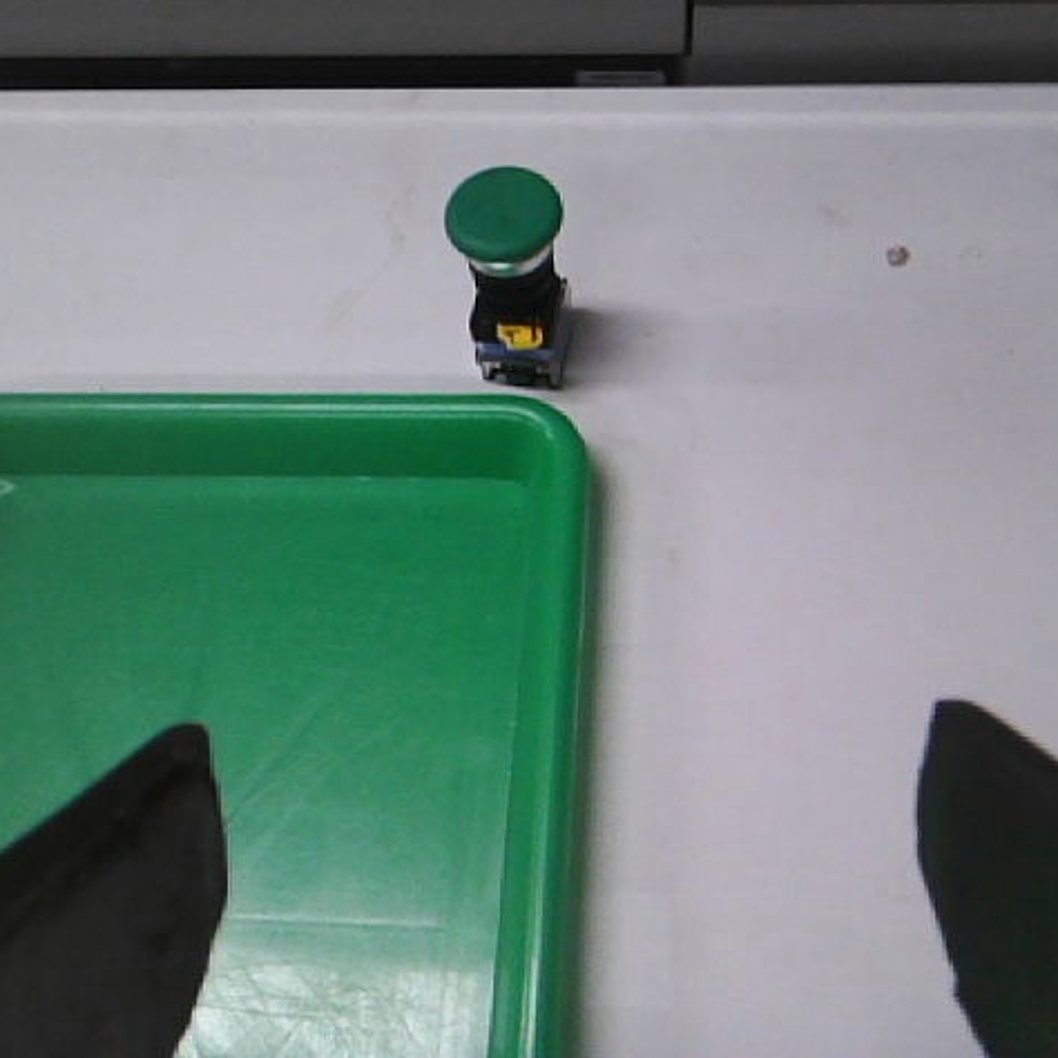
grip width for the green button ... 1.5 in
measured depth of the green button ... 13.7 in
